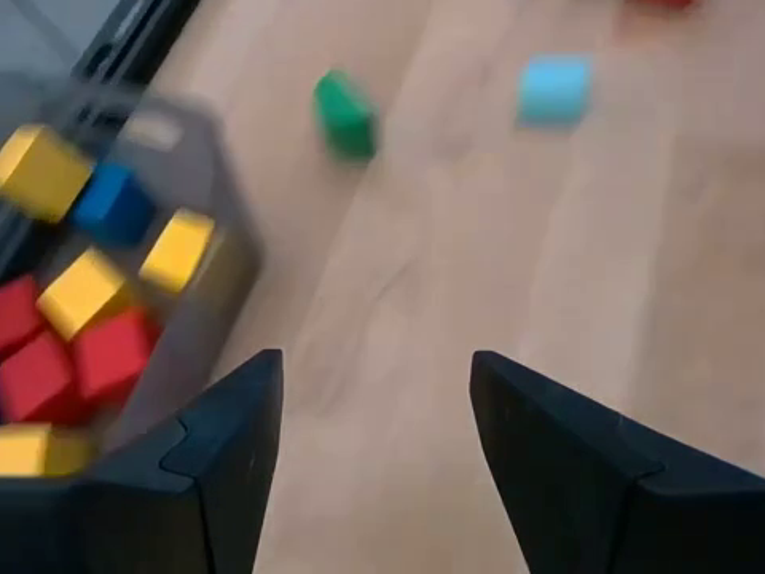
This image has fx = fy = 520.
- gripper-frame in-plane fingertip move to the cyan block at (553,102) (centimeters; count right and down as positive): (10, -6)
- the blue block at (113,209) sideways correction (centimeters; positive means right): -12
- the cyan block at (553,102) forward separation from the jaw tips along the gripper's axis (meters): 0.17
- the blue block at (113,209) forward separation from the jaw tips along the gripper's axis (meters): 0.16
